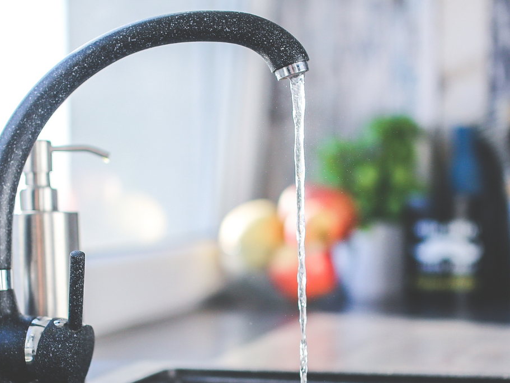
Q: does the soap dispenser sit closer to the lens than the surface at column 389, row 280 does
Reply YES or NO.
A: YES
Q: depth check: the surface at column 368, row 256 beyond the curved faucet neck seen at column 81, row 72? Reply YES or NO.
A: YES
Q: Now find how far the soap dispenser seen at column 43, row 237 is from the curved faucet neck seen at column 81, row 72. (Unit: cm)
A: approx. 12.3 centimeters
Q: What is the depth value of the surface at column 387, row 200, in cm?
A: approx. 119.0 centimeters
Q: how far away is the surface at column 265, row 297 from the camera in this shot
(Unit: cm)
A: approx. 121.8 centimeters
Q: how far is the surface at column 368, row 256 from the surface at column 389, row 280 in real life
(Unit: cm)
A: approx. 4.2 centimeters
